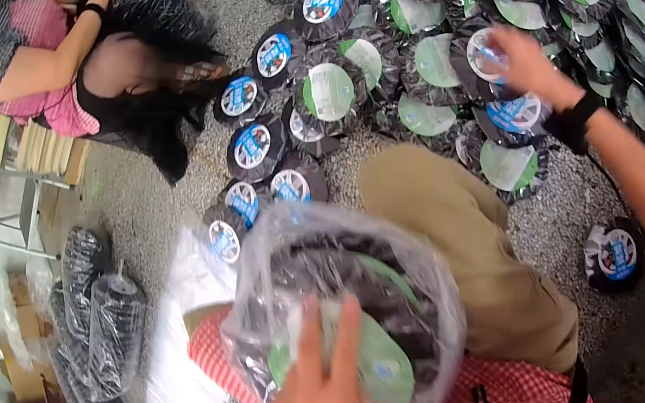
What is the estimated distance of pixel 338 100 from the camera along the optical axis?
2.364ft

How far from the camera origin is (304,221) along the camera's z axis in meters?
0.290

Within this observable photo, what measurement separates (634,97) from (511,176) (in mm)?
402

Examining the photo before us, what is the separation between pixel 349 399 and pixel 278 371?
0.090 meters

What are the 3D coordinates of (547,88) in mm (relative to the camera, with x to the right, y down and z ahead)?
(242, -130, 288)

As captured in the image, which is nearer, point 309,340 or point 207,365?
point 309,340

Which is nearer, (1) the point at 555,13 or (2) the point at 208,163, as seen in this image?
(1) the point at 555,13

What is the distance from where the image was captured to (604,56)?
0.487 meters

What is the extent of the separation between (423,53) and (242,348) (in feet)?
2.125

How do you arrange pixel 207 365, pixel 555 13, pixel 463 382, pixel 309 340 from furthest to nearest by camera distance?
pixel 555 13, pixel 207 365, pixel 463 382, pixel 309 340

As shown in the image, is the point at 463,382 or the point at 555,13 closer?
the point at 463,382

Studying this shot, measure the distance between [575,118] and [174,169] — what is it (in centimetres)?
110.1

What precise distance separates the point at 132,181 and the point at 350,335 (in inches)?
47.76

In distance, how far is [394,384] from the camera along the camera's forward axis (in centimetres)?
23.2

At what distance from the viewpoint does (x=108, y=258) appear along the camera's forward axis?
1166mm

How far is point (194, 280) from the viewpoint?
0.963 m

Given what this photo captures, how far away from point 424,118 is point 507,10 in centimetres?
31.1

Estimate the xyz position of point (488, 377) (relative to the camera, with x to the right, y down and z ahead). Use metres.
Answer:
(0.196, 0.221, 0.328)

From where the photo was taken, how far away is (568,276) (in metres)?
0.612

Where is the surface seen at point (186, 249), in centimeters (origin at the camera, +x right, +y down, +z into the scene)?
(-44.0, 14.8, 98.9)

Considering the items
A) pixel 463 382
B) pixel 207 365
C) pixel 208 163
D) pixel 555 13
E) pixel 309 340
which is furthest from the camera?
pixel 208 163

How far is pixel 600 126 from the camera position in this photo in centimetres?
24.5

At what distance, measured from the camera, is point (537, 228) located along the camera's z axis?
2.136 ft
